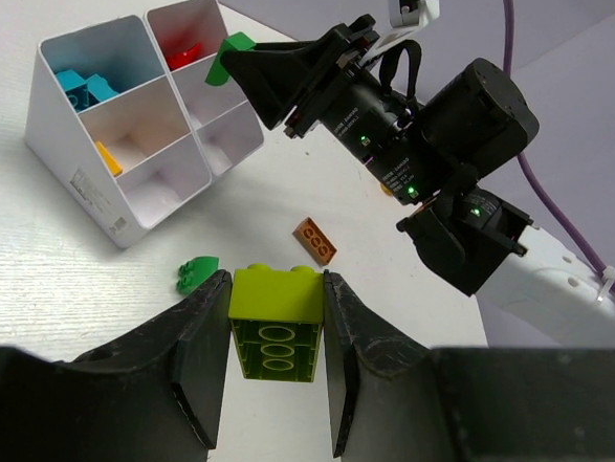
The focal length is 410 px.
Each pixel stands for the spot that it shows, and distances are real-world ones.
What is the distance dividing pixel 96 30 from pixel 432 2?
0.822 feet

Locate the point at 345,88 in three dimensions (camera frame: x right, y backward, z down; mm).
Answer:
(29, -317, -109)

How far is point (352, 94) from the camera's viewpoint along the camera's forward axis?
31.9 centimetres

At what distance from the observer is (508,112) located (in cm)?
27.1

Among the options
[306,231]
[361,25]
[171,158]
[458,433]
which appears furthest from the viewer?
[306,231]

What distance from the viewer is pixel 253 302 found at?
0.136 m

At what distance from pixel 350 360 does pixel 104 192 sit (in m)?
0.328

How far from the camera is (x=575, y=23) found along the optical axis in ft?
2.434

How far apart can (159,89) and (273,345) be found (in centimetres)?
30.5

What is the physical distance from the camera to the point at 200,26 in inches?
16.64

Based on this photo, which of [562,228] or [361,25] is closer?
[361,25]

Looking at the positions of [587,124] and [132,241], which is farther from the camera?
[587,124]

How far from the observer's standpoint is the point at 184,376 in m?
0.078

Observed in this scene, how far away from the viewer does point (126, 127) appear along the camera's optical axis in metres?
0.410

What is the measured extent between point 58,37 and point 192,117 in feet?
0.712

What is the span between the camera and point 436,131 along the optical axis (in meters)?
0.300

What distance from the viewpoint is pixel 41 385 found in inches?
1.56

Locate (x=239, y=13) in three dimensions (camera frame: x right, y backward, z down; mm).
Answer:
(-104, -625, -333)

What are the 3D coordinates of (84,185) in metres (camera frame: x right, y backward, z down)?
(-0.198, -0.357, -0.040)

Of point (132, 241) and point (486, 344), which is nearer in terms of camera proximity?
point (132, 241)

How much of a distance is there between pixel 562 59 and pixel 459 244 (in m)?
0.682

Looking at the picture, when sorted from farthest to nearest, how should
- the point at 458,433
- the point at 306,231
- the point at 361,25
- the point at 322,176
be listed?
the point at 322,176 → the point at 306,231 → the point at 361,25 → the point at 458,433

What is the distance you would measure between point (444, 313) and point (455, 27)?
49.8 cm
